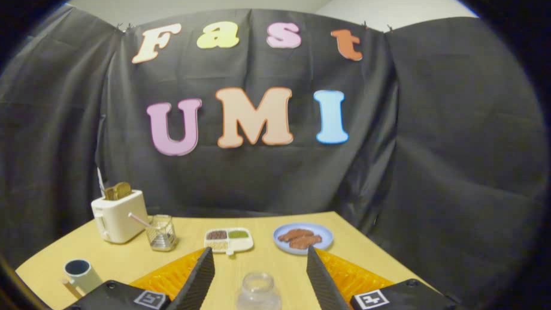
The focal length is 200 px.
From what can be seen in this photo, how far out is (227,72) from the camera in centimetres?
86.1

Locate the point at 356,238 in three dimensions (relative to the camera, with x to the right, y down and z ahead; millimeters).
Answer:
(253, 289, 518)

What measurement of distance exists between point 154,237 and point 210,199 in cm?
45.1

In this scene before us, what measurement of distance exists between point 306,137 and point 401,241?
755 mm

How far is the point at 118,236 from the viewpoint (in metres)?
0.435

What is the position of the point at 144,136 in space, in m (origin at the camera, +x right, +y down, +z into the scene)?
(-0.684, -0.131, 0.869)

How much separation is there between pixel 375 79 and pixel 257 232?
950 mm

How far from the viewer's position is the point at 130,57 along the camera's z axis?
820 millimetres

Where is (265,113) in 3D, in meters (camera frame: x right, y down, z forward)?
(-0.043, -0.219, 0.873)

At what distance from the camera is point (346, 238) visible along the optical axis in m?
0.530

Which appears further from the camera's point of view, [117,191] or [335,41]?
[335,41]

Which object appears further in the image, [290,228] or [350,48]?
[350,48]

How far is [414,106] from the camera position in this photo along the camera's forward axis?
2.419ft

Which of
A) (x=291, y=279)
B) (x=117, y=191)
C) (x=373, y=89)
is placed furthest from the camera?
(x=373, y=89)

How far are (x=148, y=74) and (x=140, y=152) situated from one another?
1.680 feet

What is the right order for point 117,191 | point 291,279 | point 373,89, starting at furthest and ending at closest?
point 373,89 > point 117,191 > point 291,279

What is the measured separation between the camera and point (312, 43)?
0.858m

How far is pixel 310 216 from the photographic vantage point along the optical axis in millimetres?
724

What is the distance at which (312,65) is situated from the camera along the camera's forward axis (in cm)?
86.2

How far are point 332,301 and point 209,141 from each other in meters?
0.891

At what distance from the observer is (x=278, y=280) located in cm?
35.6

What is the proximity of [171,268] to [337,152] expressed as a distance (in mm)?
843

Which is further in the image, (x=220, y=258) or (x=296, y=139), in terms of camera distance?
(x=296, y=139)
